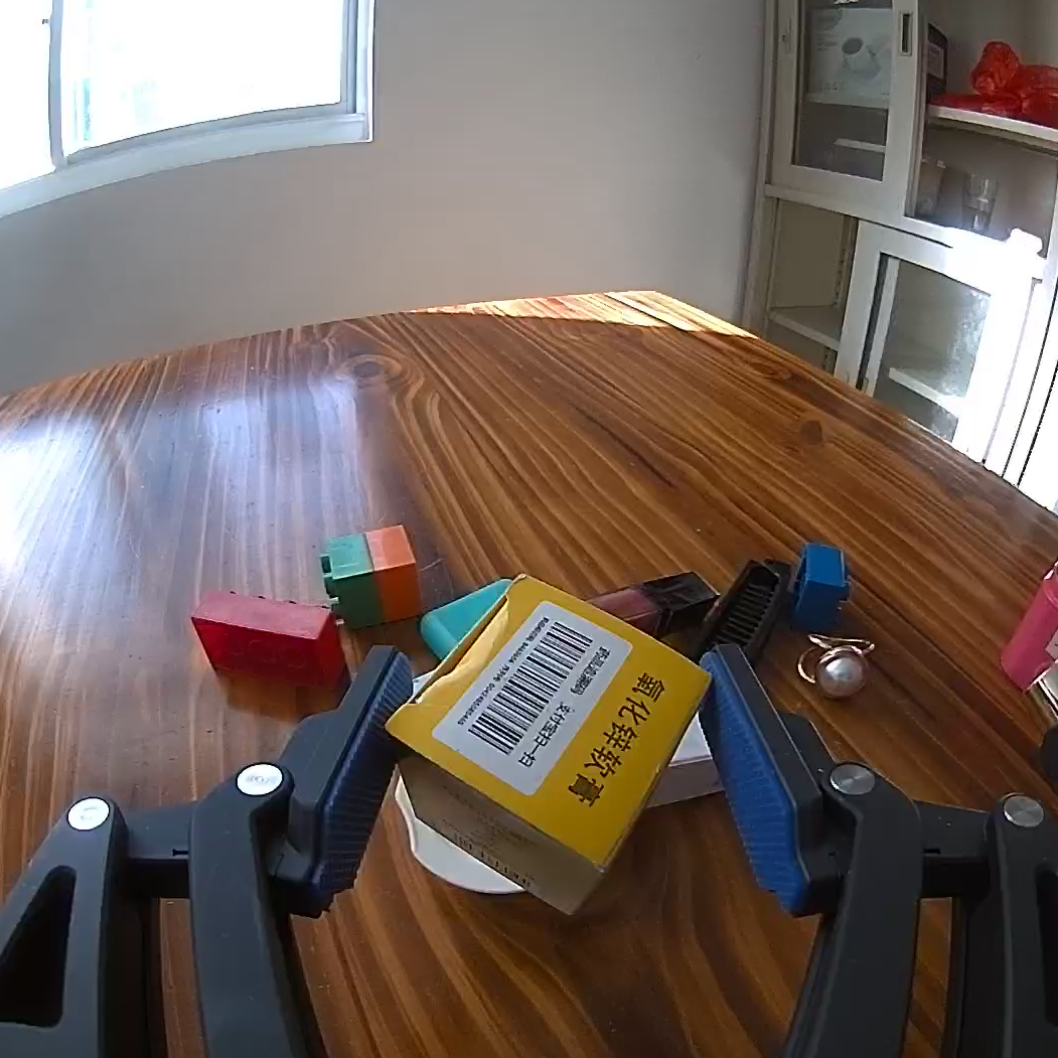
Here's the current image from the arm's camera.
How far away from the viewer does the green-orange brick located at (361, 581) sit? -> 26.0 centimeters
How far away from the viewer does the yellow barcode box sit? -> 9.7 centimeters
How far away from the viewer does the red brick located at (269, 637) sit? -> 22.7 centimeters
How far away from the viewer does the wooden table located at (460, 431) sit? -> 44.5 centimeters
the green-orange brick located at (361, 581), width -> 4.3 centimeters
